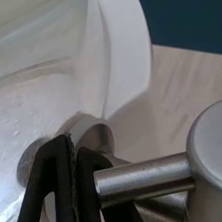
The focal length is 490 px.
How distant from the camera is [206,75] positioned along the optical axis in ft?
1.47

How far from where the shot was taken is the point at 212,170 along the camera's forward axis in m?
0.09

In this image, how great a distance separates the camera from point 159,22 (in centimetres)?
91.0

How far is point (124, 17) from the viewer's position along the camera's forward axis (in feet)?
0.59

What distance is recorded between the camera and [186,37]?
2.889 ft

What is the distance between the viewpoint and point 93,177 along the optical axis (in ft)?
0.35

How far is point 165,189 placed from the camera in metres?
0.10

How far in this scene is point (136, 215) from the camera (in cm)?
10.5

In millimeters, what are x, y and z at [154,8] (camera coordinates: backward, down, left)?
(-933, -180, -72)

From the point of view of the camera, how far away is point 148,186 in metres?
0.10
